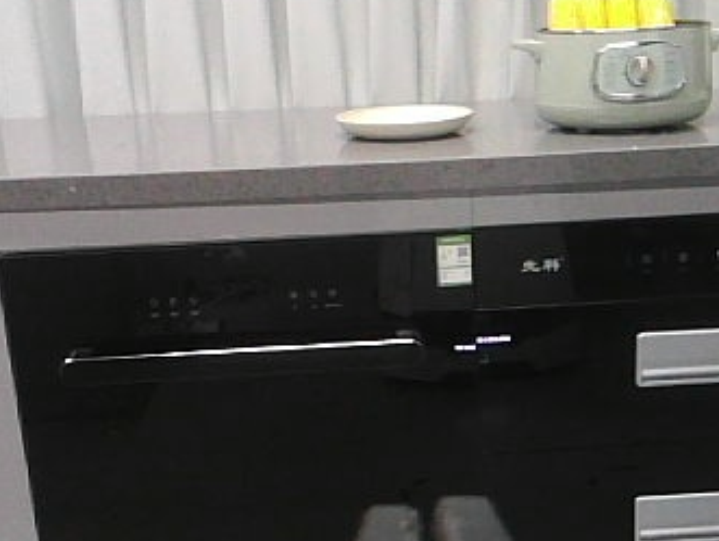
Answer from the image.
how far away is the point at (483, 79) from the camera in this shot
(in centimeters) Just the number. 192.4
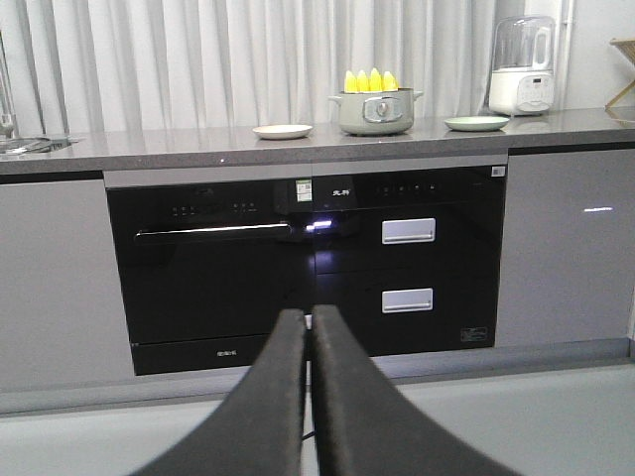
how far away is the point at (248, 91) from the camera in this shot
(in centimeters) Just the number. 197.0
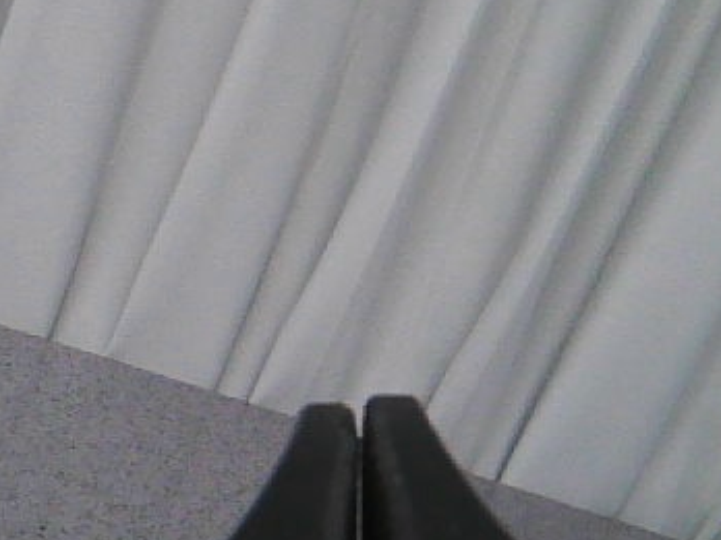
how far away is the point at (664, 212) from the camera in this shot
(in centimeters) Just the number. 78.4
